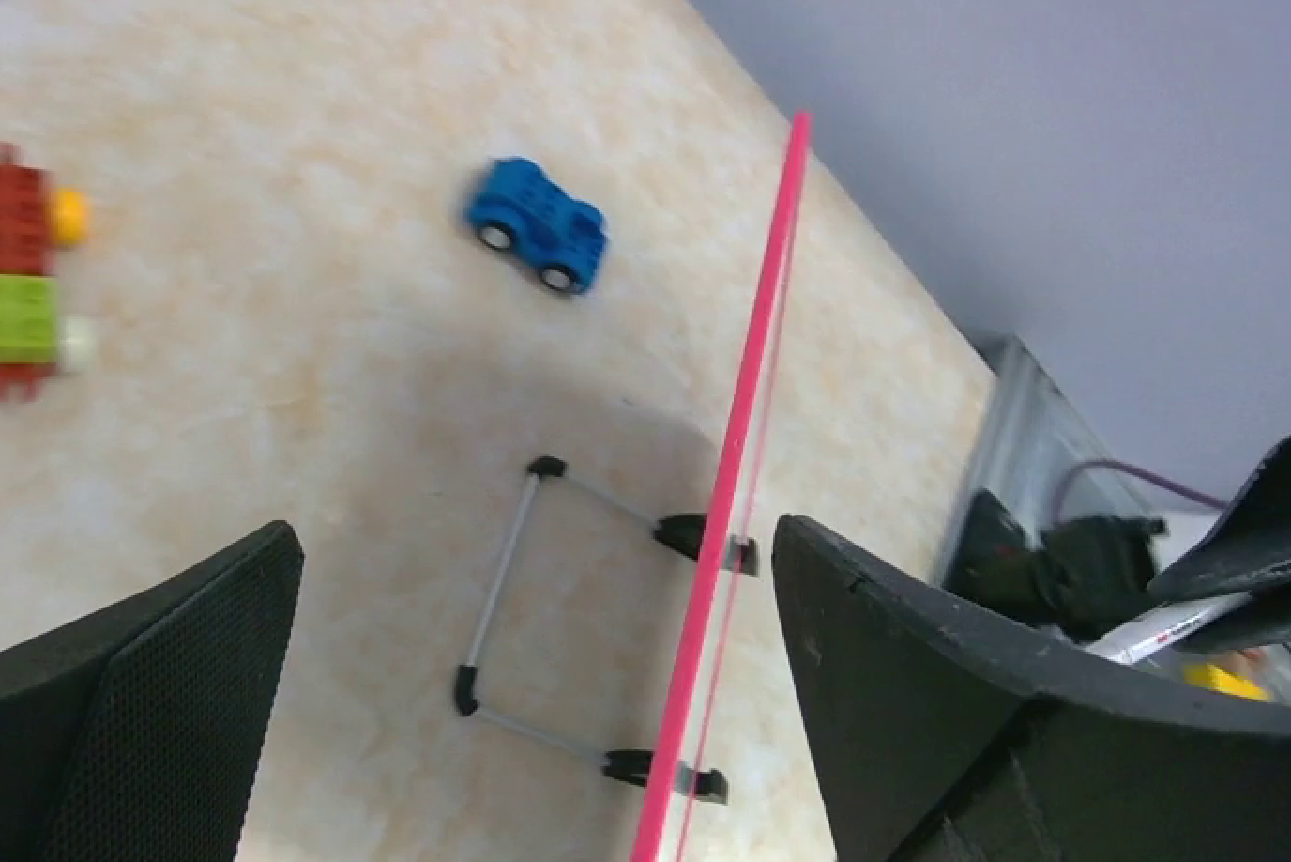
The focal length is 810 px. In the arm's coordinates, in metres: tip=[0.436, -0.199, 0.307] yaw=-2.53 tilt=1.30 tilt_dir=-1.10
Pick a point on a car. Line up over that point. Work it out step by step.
Car: at (531, 224)
Where the gripper would land: (259, 679)
Error right in the picture ≈ 0.123 m
Error up in the picture ≈ 0.279 m
Picture right, in the arm's axes = (cos(yaw), sin(yaw)) = (cos(-2.53), sin(-2.53)) = (-0.819, -0.574)
Picture up, in the arm's axes = (-sin(yaw), cos(yaw)) = (0.574, -0.819)
Move = error right × picture right + error up × picture up = 0.123 × (-0.819, -0.574) + 0.279 × (0.574, -0.819) = (0.059, -0.299) m
Target = tip + move = (0.436, -0.199) + (0.059, -0.299) = (0.495, -0.498) m
Length of the move = √(0.059² + (-0.299)²) = 0.305 m
Lined up already (within 0.02 m)? 0.305 ≥ 0.02, so no
